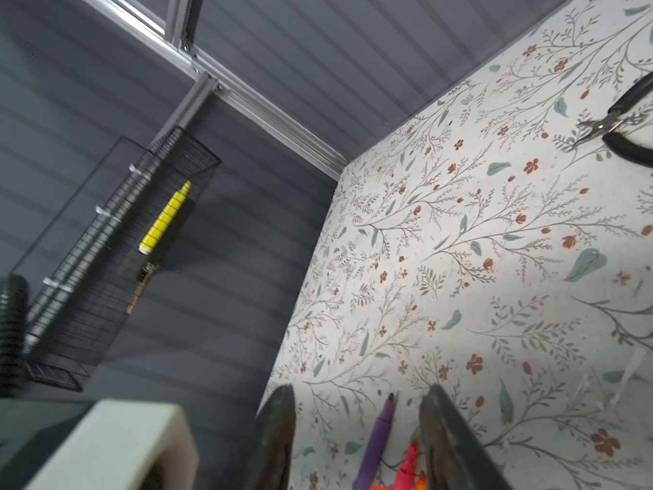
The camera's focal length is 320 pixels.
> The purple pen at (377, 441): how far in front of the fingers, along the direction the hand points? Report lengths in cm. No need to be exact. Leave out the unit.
14
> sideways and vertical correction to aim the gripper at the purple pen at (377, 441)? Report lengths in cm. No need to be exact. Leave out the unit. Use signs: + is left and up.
-2, -25
